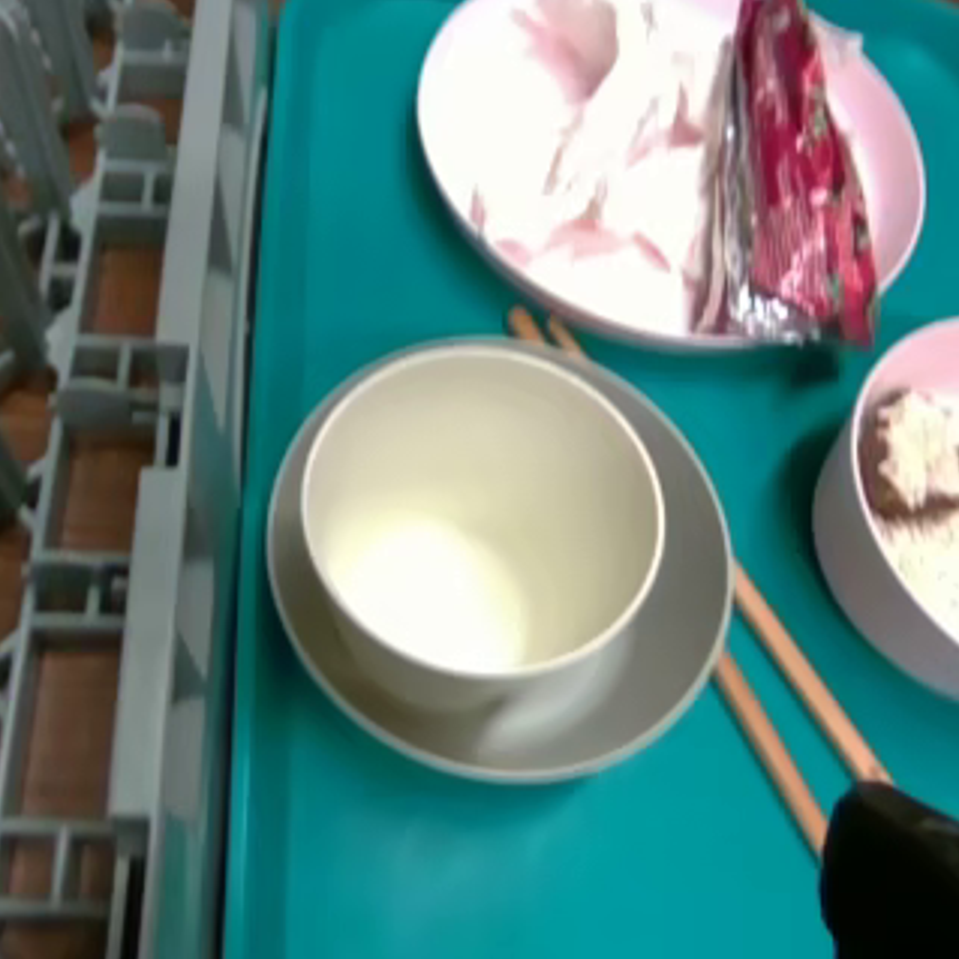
need width of the small white cup at x=482, y=482
The small white cup at x=482, y=482: about 0.076 metres.
Identify the one closer to the camera: the teal tray at x=449, y=894 or the small white cup at x=482, y=482.
That would be the small white cup.
